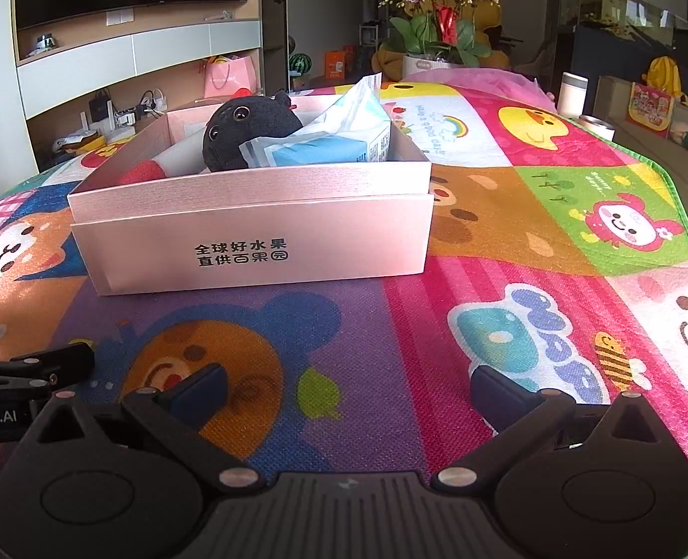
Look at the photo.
Depth estimate for point (448,195), please. Answer in centimeters. Use a full sentence. In this image, the depth of point (448,195) is roughly 30.7 centimetres.
Depth estimate for point (374,450), please. Answer in centimeters. Use a full sentence. In this image, the depth of point (374,450) is roughly 12.6 centimetres.
Depth estimate for point (558,367), please. Answer in centimeters. Use a full sentence. In this image, the depth of point (558,367) is roughly 16.3 centimetres.
Depth estimate for point (355,38), please. Answer in centimeters. Use a full sentence. In this image, the depth of point (355,38) is roughly 461.6 centimetres.
